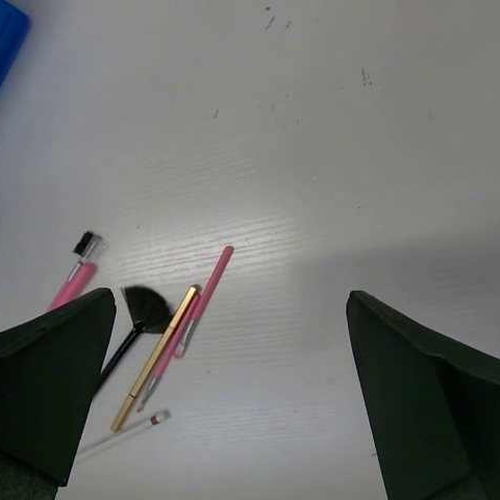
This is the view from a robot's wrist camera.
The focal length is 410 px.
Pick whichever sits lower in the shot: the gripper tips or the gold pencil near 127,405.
the gold pencil near 127,405

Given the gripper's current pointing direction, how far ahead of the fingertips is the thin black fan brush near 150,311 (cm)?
9.9 cm

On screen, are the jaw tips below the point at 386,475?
no

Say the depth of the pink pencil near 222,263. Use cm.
33.0 cm

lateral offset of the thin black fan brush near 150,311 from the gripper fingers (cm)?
left 7.5 cm

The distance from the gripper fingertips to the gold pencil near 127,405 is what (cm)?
25.7 cm

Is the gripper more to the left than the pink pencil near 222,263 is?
no

